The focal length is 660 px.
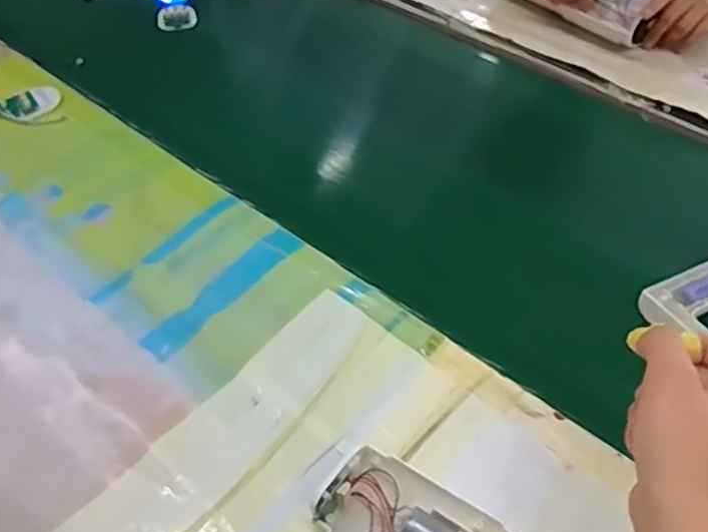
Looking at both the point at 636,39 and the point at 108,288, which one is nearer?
the point at 108,288

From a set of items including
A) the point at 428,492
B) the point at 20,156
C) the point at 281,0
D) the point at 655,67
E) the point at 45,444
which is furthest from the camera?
the point at 281,0

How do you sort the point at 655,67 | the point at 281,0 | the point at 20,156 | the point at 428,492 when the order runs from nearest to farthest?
the point at 428,492 → the point at 20,156 → the point at 655,67 → the point at 281,0

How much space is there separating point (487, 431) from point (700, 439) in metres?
0.212

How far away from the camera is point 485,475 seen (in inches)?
18.81

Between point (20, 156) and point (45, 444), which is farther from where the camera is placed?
point (20, 156)

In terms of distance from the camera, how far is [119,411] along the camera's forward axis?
1.677 feet

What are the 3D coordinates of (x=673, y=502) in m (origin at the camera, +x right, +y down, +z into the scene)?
(0.137, 0.102, 0.288)

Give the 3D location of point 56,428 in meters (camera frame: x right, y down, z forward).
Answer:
(-0.230, 0.126, 0.508)

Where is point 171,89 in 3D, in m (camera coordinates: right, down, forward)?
(-0.403, -0.389, 1.454)

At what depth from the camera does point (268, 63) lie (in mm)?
1573

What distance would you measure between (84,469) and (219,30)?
1.109m

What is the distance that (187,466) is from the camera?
0.474 metres

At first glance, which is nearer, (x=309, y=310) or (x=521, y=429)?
(x=521, y=429)

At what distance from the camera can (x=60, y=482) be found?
47.3cm

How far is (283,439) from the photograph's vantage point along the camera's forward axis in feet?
1.611

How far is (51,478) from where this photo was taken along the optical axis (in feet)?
1.559

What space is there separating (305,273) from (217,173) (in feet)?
4.213

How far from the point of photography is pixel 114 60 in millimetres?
1276

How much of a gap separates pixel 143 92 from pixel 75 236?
0.875m

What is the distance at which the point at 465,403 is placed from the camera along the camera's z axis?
1.669 ft

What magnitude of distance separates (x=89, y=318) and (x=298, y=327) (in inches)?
7.20

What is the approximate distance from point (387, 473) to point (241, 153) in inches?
56.84
